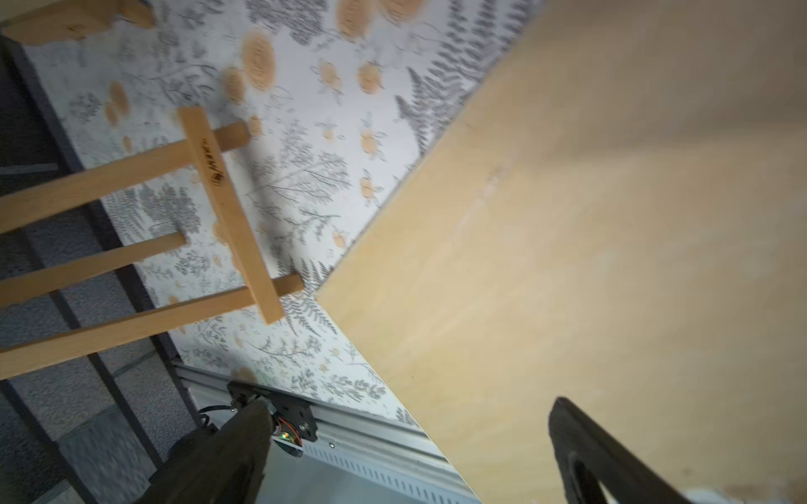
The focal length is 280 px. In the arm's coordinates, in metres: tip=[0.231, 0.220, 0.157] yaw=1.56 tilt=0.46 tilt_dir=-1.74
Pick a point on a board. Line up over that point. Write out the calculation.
Board: pixel (581, 256)
Spot straight below the gripper: (492, 254)
Gap right in the picture ≈ 0.057 m
Gap up in the picture ≈ 0.009 m
Picture right, in the arm's axes = (cos(yaw), sin(yaw)) = (cos(1.56), sin(1.56)) = (0.011, 1.000)
Picture up, in the arm's axes = (-sin(yaw), cos(yaw)) = (-1.000, 0.011)
Move = gap right * picture right + gap up * picture up = 0.057 * (0.011, 1.000) + 0.009 * (-1.000, 0.011) = (-0.008, 0.057) m
New position = tip + move = (0.231, 0.220) + (-0.008, 0.057) = (0.223, 0.277) m
Length of the move = sqrt((-0.008)^2 + 0.057^2) = 0.058 m
Lined up before the move (within 0.02 m)? 0.058 >= 0.02, so no
